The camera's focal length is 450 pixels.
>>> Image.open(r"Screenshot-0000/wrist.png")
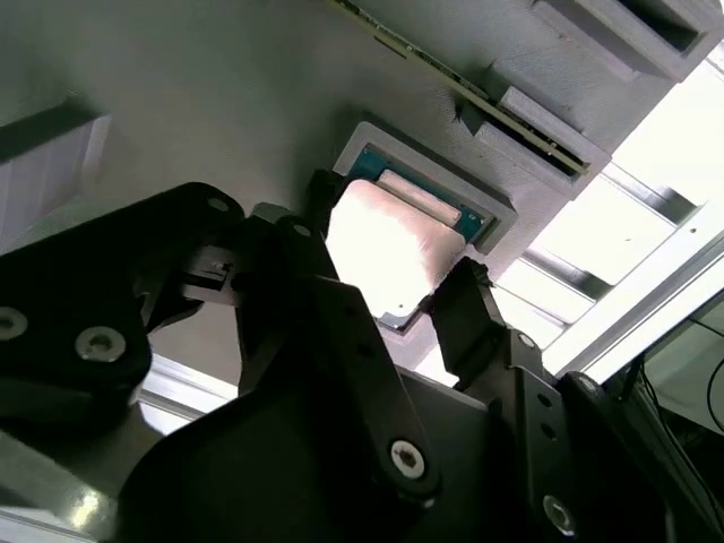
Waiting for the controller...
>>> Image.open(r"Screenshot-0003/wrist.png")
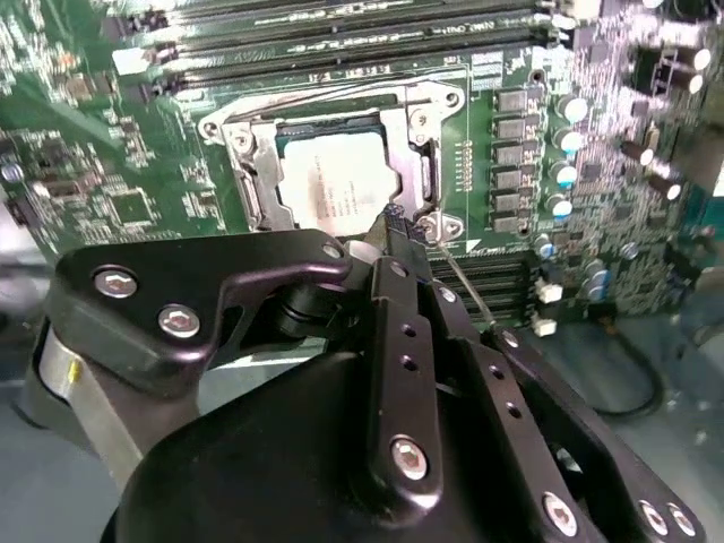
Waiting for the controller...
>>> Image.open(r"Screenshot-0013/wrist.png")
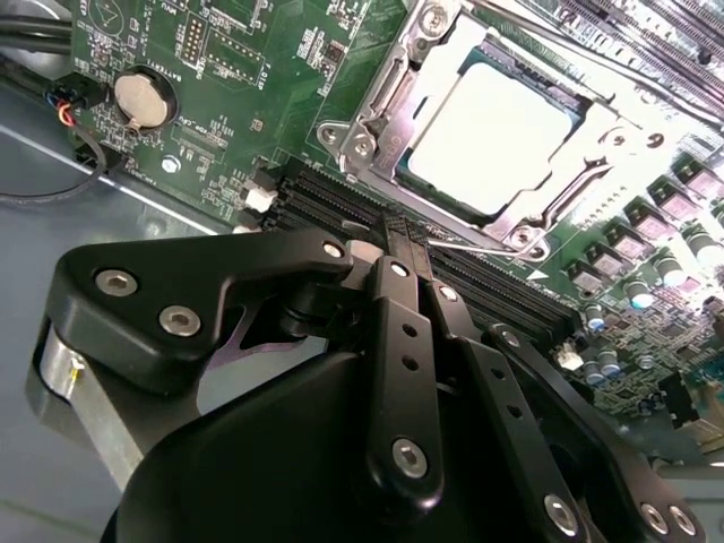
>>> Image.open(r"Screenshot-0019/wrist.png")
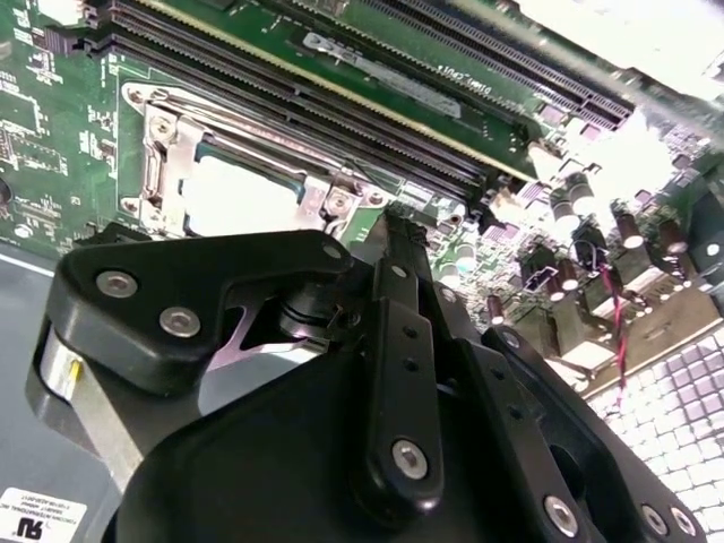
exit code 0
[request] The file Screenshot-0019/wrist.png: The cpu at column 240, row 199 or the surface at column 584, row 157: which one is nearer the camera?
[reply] the surface at column 584, row 157
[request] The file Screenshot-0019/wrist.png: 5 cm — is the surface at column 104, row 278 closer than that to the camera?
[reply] no
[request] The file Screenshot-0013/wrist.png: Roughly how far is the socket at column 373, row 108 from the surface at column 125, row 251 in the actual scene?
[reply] approx. 9.8 cm
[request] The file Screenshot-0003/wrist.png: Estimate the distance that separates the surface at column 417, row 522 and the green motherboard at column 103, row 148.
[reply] approx. 18.4 cm
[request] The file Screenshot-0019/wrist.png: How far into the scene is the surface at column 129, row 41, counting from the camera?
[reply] approx. 14.0 cm
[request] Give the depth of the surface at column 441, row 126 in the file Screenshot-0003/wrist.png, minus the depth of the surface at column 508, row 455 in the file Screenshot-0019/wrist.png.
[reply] 10.4 cm
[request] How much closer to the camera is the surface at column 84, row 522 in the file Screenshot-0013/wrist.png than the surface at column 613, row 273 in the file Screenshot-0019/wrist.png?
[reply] 6.6 cm
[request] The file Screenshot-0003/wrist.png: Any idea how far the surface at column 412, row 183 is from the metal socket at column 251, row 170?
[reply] approx. 6.5 cm
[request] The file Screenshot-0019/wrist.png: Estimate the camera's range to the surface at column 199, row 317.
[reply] approx. 7.5 cm
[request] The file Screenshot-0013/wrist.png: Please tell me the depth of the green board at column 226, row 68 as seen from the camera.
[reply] approx. 15.5 cm
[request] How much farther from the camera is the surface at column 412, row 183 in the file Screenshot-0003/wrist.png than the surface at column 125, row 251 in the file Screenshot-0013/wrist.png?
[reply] 10.0 cm
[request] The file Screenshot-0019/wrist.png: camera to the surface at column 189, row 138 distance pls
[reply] approx. 16.1 cm
